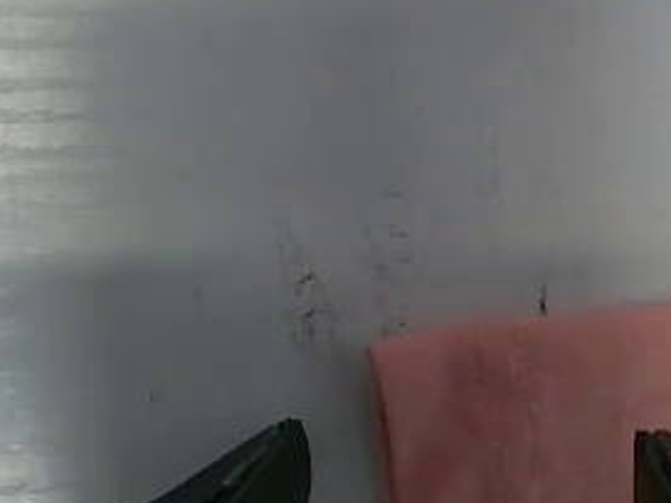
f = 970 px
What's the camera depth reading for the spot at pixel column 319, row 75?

~14.6 centimetres

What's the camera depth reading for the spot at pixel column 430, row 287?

~15.3 centimetres

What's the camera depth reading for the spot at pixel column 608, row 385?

~15.8 centimetres

